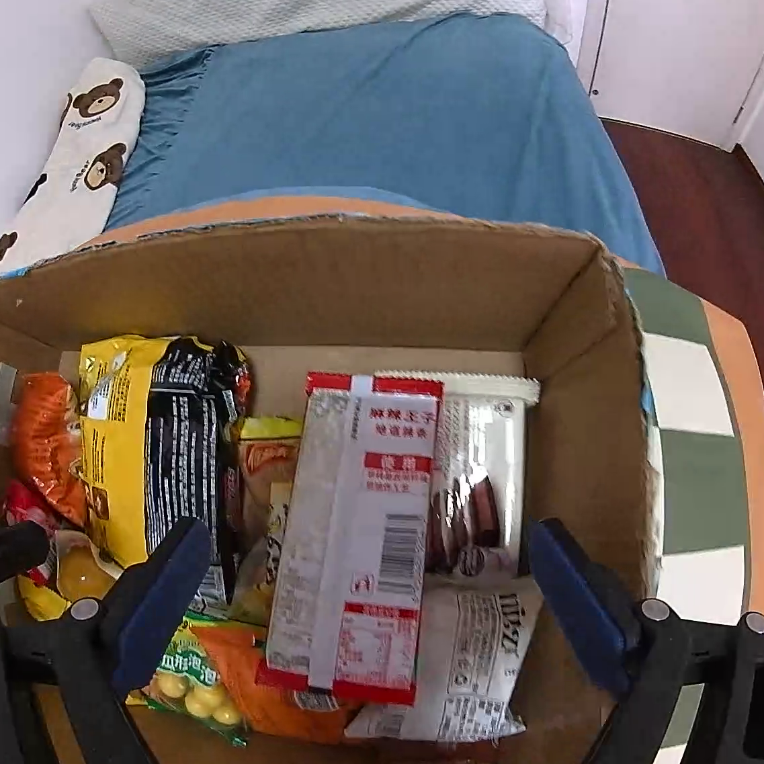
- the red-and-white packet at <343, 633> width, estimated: 52mm
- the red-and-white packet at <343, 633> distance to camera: 131mm
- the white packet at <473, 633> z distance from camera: 137mm
